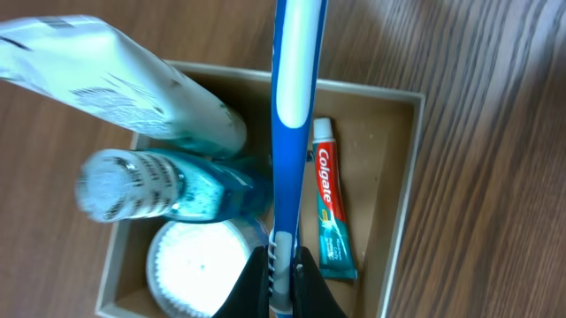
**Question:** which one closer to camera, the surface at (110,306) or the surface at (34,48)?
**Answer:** the surface at (34,48)

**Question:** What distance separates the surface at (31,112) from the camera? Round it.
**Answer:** approximately 35 centimeters

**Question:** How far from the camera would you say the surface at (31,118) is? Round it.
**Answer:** approximately 35 centimeters

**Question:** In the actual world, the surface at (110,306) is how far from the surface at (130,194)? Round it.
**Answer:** approximately 13 centimeters

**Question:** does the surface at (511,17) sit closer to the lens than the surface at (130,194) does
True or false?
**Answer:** false

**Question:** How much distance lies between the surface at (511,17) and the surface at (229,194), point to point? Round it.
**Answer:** approximately 30 centimeters

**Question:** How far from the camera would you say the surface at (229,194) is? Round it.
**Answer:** approximately 17 centimeters

